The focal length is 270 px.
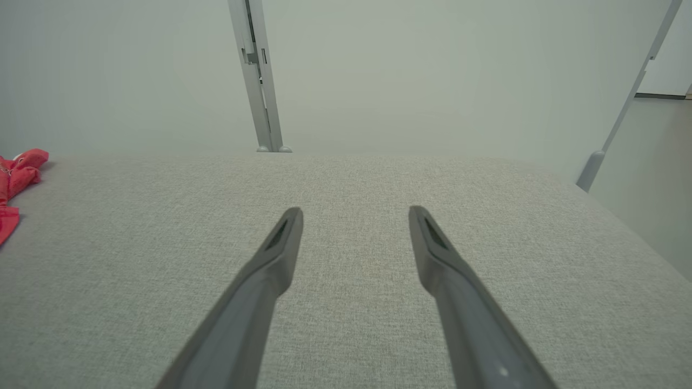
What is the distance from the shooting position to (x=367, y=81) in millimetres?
699

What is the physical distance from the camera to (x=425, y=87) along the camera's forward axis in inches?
27.62

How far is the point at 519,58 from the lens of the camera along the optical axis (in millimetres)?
655

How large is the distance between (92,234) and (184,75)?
59.2 centimetres

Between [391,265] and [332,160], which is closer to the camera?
[391,265]

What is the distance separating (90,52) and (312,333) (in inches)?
37.64

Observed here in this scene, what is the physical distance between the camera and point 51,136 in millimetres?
823

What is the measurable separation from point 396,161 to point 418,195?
113 millimetres

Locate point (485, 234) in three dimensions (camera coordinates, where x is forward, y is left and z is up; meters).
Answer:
(0.278, -0.148, -0.041)

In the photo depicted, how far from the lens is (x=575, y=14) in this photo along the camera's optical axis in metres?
0.595

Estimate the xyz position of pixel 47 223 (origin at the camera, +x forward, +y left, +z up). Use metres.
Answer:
(0.293, 0.345, -0.033)

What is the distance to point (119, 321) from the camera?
198 millimetres

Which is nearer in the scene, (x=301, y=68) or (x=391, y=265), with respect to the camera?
(x=391, y=265)

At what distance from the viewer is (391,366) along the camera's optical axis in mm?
176

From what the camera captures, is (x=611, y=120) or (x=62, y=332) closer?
(x=62, y=332)

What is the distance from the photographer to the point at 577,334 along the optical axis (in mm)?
191

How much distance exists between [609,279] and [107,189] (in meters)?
0.579
